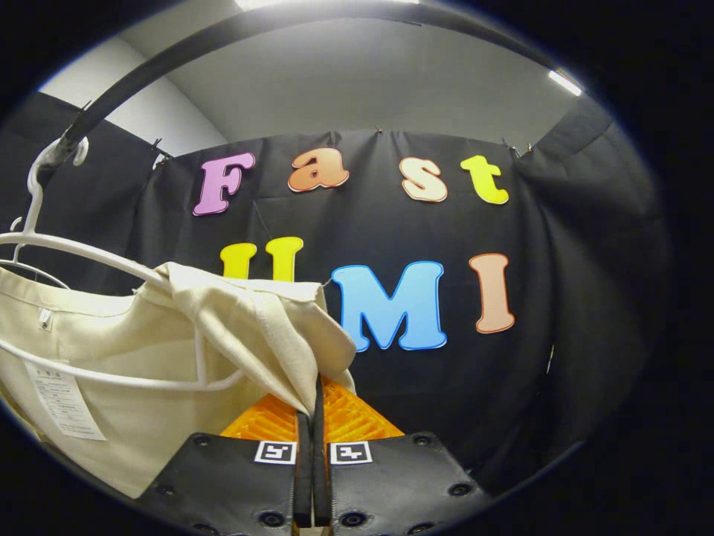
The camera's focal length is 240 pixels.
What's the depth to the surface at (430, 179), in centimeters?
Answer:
Approximately 82.4 cm.
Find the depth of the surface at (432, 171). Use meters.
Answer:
The camera is 0.837 m from the surface at (432, 171).
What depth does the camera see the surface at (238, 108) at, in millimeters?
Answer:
Somewhere near 1649 mm.
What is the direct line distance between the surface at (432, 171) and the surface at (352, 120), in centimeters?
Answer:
Best guess: 181.1 cm.
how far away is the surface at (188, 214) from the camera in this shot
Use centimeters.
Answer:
The depth is 73.1 cm.
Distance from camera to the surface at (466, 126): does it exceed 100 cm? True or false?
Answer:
true
